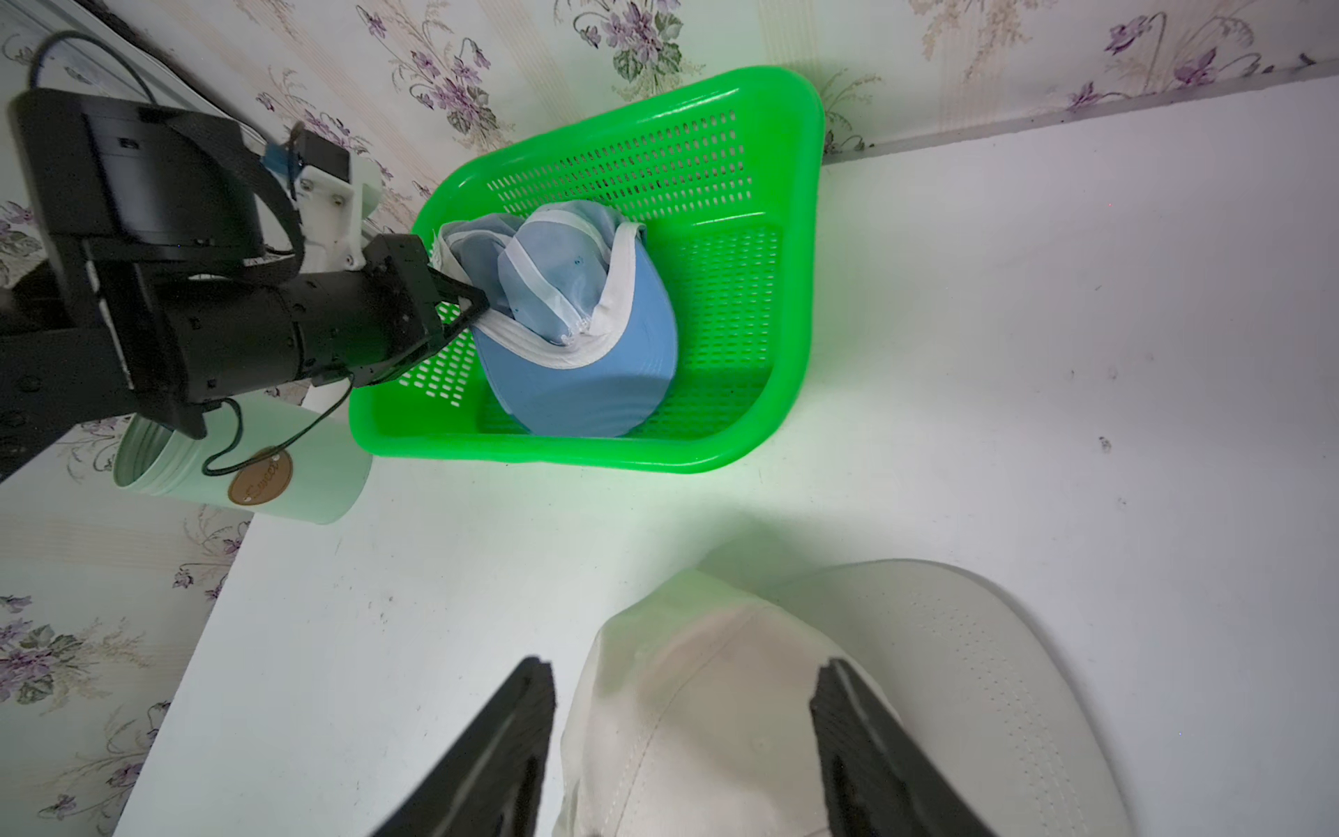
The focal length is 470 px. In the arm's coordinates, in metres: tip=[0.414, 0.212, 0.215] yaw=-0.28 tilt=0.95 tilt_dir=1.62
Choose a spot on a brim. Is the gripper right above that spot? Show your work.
Brim: at (593, 402)
Where the gripper would land: (826, 654)
Error right in the image ~ -0.163 m
Error up in the image ~ 0.173 m
Image right, in the arm's axes = (cos(yaw), sin(yaw)) = (cos(-0.28), sin(-0.28)) = (0.961, -0.276)
Image up, in the arm's axes = (-sin(yaw), cos(yaw)) = (0.276, 0.961)
Move = error right * image right + error up * image up = -0.163 * (0.961, -0.276) + 0.173 * (0.276, 0.961) = (-0.109, 0.211) m
Goal = tip + move = (0.414, 0.212) + (-0.109, 0.211) = (0.305, 0.423) m
Length of the move = sqrt((-0.109)**2 + 0.211**2) = 0.237 m
Lined up (within 0.02 m)? 0.237 >= 0.02, so no
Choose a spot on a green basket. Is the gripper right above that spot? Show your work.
Green basket: at (704, 158)
Where the gripper would land: (826, 654)
Error right in the image ~ -0.044 m
Error up in the image ~ 0.328 m
Image right, in the arm's axes = (cos(yaw), sin(yaw)) = (cos(-0.28), sin(-0.28)) = (0.961, -0.276)
Image up, in the arm's axes = (-sin(yaw), cos(yaw)) = (0.276, 0.961)
Move = error right * image right + error up * image up = -0.044 * (0.961, -0.276) + 0.328 * (0.276, 0.961) = (0.048, 0.327) m
Goal = tip + move = (0.414, 0.212) + (0.048, 0.327) = (0.462, 0.539) m
Length of the move = sqrt(0.048**2 + 0.327**2) = 0.331 m
Lined up (within 0.02 m)? 0.331 >= 0.02, so no
